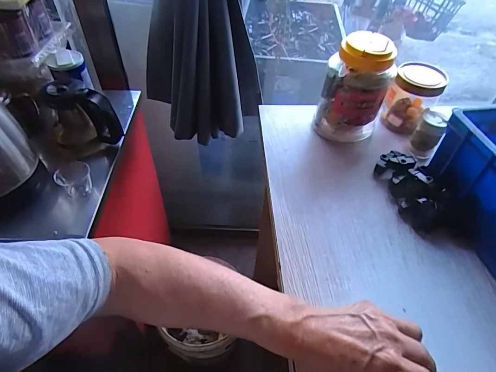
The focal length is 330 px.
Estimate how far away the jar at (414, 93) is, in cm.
61.2
